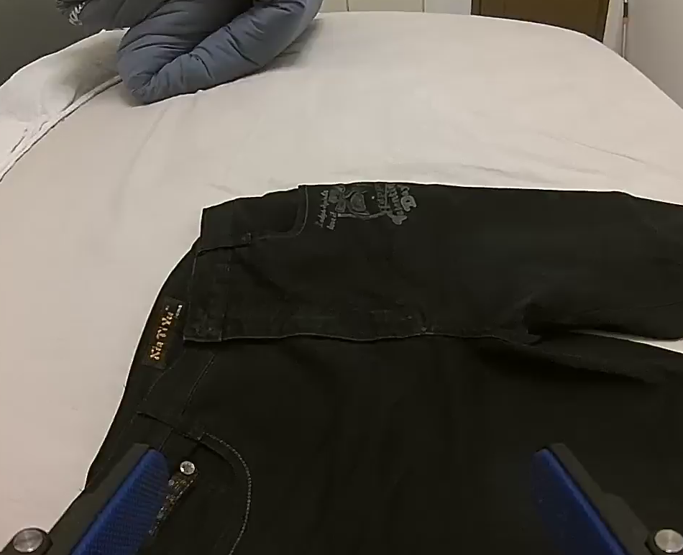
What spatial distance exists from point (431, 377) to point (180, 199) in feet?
1.249

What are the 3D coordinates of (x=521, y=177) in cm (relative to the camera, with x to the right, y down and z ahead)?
(22.3, -12.8, 51.7)

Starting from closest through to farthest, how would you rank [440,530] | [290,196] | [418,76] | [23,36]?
[440,530] < [290,196] < [418,76] < [23,36]

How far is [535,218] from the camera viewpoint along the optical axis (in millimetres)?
425

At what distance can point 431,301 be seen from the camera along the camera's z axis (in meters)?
0.350

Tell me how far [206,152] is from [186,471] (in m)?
0.483

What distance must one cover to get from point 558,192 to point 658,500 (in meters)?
0.353

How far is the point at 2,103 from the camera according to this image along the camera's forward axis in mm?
893

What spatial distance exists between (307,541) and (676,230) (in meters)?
0.488

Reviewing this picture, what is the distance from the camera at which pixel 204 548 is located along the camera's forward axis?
21.8 centimetres

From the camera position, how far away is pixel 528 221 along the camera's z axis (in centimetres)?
42.1

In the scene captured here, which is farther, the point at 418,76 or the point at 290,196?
the point at 418,76

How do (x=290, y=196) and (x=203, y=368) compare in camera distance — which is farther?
(x=290, y=196)

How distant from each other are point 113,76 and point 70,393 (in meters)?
1.046

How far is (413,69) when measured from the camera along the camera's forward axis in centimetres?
84.5

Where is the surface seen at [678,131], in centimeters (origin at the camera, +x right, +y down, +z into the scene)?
(66.1, -30.5, 66.6)

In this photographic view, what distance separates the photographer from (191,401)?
29.5 centimetres

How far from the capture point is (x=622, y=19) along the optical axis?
237.6cm

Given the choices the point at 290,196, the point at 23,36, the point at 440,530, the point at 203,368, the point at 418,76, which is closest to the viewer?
the point at 440,530

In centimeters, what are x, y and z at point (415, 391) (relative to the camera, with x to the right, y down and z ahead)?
(5.1, 7.7, 29.6)

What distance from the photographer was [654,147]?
1.974 feet

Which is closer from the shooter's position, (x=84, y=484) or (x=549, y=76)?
(x=84, y=484)

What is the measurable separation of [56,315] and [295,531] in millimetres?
333
